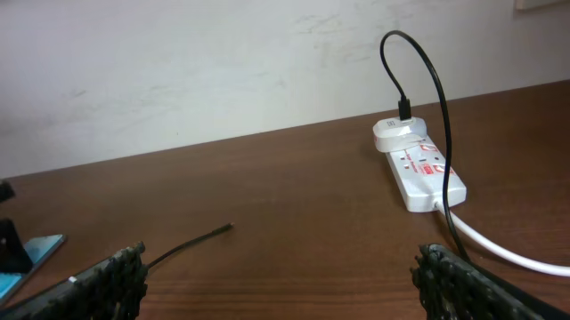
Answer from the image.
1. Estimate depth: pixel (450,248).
28.3 cm
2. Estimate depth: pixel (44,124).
69.3 cm
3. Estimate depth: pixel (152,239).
40.4 cm
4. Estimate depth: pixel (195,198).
47.3 cm
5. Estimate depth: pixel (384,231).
32.1 cm
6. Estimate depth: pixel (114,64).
60.3 cm
